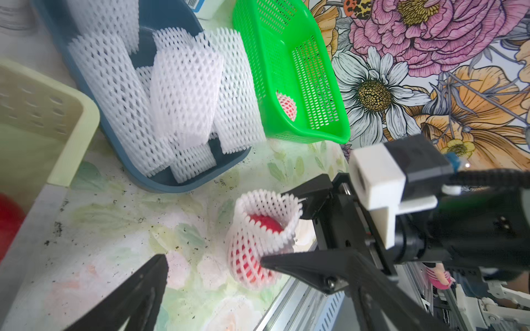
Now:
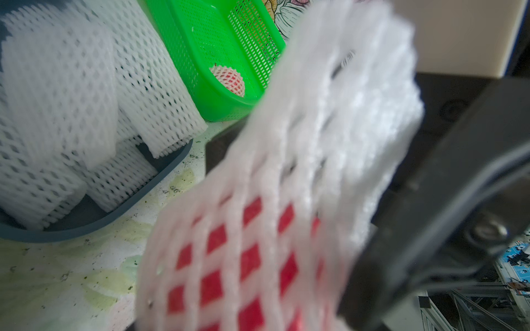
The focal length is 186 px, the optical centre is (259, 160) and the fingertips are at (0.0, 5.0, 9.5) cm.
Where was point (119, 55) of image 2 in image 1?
[222, 74]
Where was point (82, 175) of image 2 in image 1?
[174, 150]
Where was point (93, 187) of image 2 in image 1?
[175, 162]
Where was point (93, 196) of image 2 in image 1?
[173, 168]
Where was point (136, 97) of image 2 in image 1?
[224, 105]
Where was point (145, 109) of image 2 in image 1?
[227, 115]
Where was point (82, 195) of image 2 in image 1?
[169, 164]
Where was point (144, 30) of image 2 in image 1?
[242, 59]
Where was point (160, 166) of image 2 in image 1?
[219, 160]
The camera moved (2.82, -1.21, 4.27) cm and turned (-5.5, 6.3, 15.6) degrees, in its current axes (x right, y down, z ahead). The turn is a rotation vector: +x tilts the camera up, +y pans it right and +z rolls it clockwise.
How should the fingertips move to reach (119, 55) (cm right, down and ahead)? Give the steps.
In image 1: (222, 74)
Lens distortion: small
Corrected for the turn = (222, 74) rotated by (5.5, -6.3, -15.6) degrees = (171, 65)
Shift in x = 171 - 119 = 52 px
Pixels from centre = 171 - 259 = -88 px
Depth = (focal length * move right - pixels from centre * move ahead) / shift = (186 * 2.82 - (-88) * 4.27) / 52 = (524.52 - (-375.76)) / 52 = 900.28 / 52 = 17.3 cm
Right of the camera ≈ -13.0 cm
Down from the camera ≈ -9.1 cm
Offset = (right, down, depth) - fingertips = (-13.0, -9.1, 17.3) - (0.0, 5.0, 9.5) = (-13.0, -14.1, 7.8) cm
If I closed now, would that point be between the fingertips? no
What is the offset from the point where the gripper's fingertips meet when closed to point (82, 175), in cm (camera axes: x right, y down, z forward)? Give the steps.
In image 1: (174, 150)
Lens distortion: small
Corrected for the turn = (174, 150) rotated by (5.5, -6.3, -15.6) degrees = (146, 159)
Shift in x = 146 - 82 = 64 px
Pixels from centre = 146 - 259 = -113 px
Depth = (focal length * move right - pixels from centre * move ahead) / shift = (186 * 2.82 - (-113) * 4.27) / 64 = (524.52 - (-482.51)) / 64 = 1007.03 / 64 = 15.7 cm
Right of the camera = (x - centre x) * depth / focal length = (82 - 259) * 15.7 / 186 = -14.9 cm
Down from the camera = (y - centre y) * depth / focal length = (175 - 160) * 15.7 / 186 = 1.3 cm
Offset = (right, down, depth) - fingertips = (-14.9, 1.3, 15.7) - (0.0, 5.0, 9.5) = (-14.9, -3.7, 6.2) cm
If I closed now, would that point be between the fingertips? no
